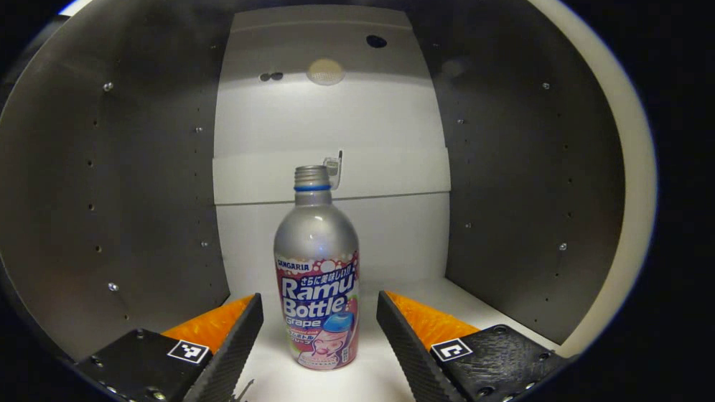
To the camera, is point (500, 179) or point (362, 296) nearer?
point (500, 179)

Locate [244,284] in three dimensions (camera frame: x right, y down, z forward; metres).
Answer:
(-0.153, 0.135, 0.272)

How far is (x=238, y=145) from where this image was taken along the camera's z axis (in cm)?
26.3

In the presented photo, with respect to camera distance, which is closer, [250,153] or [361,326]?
[361,326]

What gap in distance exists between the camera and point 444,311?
0.246m

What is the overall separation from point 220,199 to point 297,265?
0.649ft

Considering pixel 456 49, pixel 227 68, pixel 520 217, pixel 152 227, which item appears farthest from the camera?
pixel 227 68

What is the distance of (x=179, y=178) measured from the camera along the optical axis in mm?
176

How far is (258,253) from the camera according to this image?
27.1cm

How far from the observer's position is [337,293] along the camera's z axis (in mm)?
134

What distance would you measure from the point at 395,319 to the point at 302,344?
0.083m

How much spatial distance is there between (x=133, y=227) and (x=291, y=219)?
124 millimetres

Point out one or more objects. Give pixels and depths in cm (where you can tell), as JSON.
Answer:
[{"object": "white back panel", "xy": [330, 122], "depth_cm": 28.4}, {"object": "white cabinet floor", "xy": [341, 394]}, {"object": "open cabinet", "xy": [105, 171]}, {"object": "bottle", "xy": [317, 272], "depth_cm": 12.9}]

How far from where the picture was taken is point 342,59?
0.944 ft

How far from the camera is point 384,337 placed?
0.666 feet

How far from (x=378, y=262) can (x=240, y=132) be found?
0.274 metres

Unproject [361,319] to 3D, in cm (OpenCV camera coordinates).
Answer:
(1.0, 16.2, 24.5)

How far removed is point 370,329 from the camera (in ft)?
0.723
